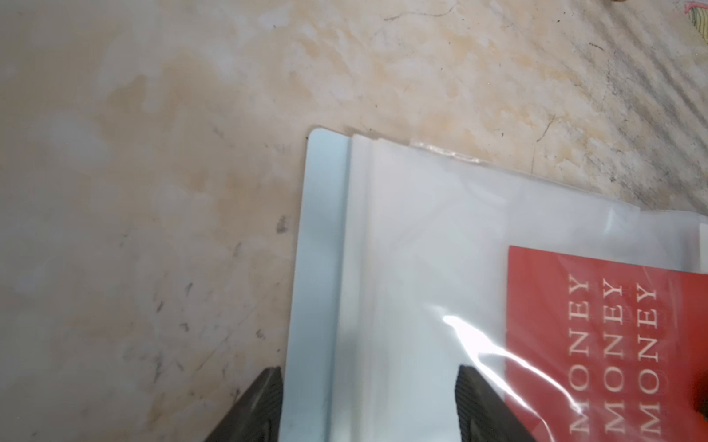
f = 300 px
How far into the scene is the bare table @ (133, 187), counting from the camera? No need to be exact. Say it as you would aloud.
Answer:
Ninety-eight millimetres.
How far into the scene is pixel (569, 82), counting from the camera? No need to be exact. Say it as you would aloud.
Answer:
Two hundred five millimetres.
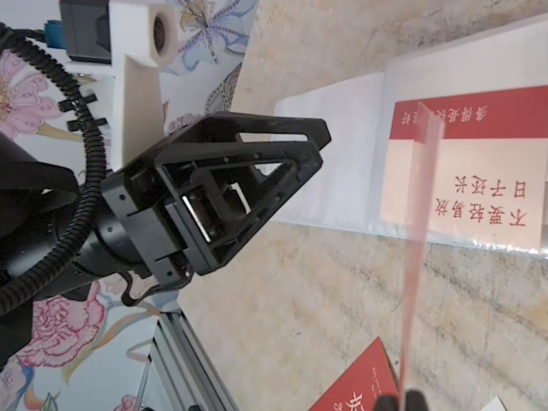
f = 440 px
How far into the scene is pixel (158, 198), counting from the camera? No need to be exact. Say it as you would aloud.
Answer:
Two hundred forty-seven millimetres.
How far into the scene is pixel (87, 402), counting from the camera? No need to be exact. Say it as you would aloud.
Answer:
Eight hundred forty-seven millimetres.
